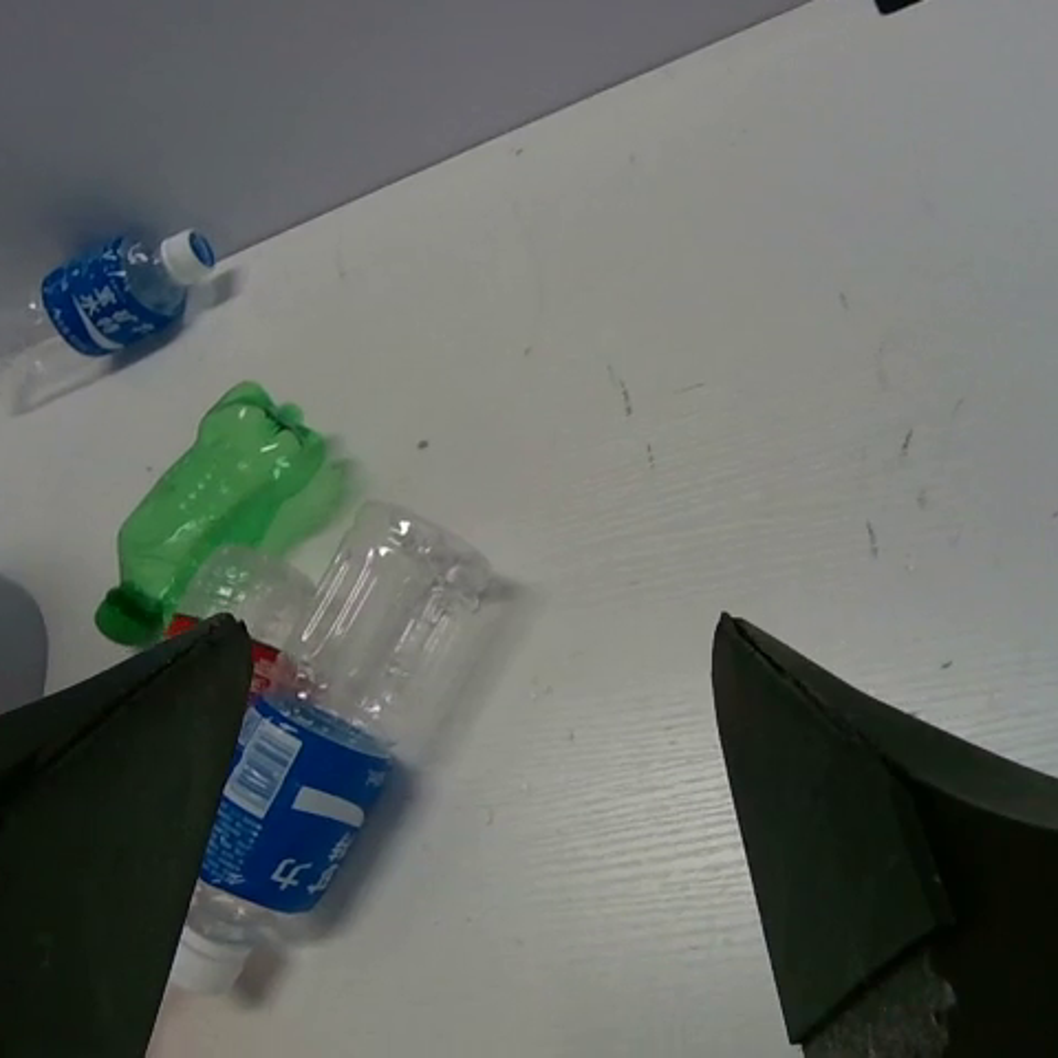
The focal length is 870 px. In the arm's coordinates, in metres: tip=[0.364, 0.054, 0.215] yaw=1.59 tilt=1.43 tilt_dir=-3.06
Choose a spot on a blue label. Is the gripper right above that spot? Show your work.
Blue label: at (307, 776)
Where the gripper would land: (743, 845)
Error right in the picture ≈ -0.151 m
Error up in the picture ≈ 0.028 m
Picture right, in the arm's axes = (cos(yaw), sin(yaw)) = (cos(1.59), sin(1.59)) = (-0.019, 1.000)
Picture up, in the arm's axes = (-sin(yaw), cos(yaw)) = (-1.000, -0.019)
Move = error right × picture right + error up × picture up = -0.151 × (-0.019, 1.000) + 0.028 × (-1.000, -0.019) = (-0.025, -0.152) m
New position = tip + move = (0.364, 0.054) + (-0.025, -0.152) = (0.339, -0.098) m
Distance to move = √((-0.025)² + (-0.152)²) = 0.154 m
Lined up (within 0.02 m)? 0.154 ≥ 0.02, so no
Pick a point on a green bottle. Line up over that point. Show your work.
Green bottle: at (254, 483)
Where the gripper would land: (743, 845)
Error right in the picture ≈ -0.213 m
Error up in the picture ≈ 0.185 m
Picture right, in the arm's axes = (cos(yaw), sin(yaw)) = (cos(1.59), sin(1.59)) = (-0.019, 1.000)
Picture up, in the arm's axes = (-sin(yaw), cos(yaw)) = (-1.000, -0.019)
Move = error right × picture right + error up × picture up = -0.213 × (-0.019, 1.000) + 0.185 × (-1.000, -0.019) = (-0.181, -0.217) m
New position = tip + move = (0.364, 0.054) + (-0.181, -0.217) = (0.183, -0.163) m
Distance to move = √((-0.181)² + (-0.217)²) = 0.283 m
Already lined up (within 0.02 m)? 0.283 ≥ 0.02, so no
